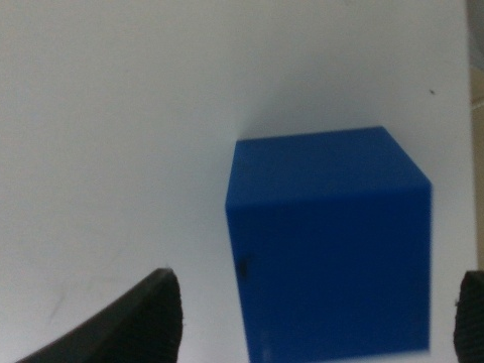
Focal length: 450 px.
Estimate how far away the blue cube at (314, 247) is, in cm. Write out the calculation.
True span ≈ 5.0 cm
Edges: (233, 255), (430, 236)
Span in the image = sqrt((430 - 233)^2 + (255 - 236)^2) = 198 px
Depth = focal length * true span / span in the image = 450 * 5.0 / 198 = 11.4 cm
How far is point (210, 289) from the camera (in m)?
0.18
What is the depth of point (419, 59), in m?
0.15
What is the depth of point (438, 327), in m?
0.19
